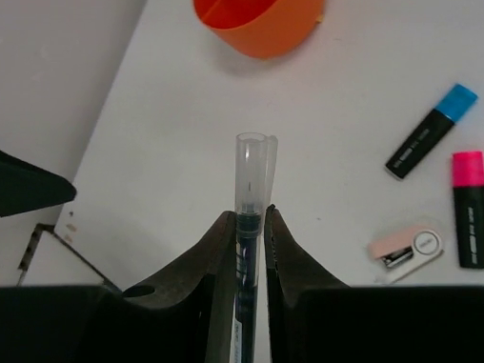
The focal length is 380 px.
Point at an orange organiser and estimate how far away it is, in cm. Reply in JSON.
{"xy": [262, 5], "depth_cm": 43.6}
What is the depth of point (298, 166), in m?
0.444
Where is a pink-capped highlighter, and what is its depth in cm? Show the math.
Pixel: (470, 205)
Edge pixels: (467, 151), (473, 267)
Size in pixels = √((473 - 467)² + (267 - 151)²) = 116 px
Physical size ≈ 10.3 cm
Distance from the camera = focal length × physical size / size in pixels = 380 × 10.3 / 116 = 33.7 cm
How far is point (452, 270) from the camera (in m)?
0.341
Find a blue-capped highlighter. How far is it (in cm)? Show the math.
Pixel: (459, 99)
Edge pixels: (392, 172), (469, 89)
Size in pixels = √((469 - 392)² + (172 - 89)²) = 113 px
Physical size ≈ 10.5 cm
Distance from the camera = focal length × physical size / size in pixels = 380 × 10.5 / 113 = 35.3 cm
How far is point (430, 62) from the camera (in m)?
0.392
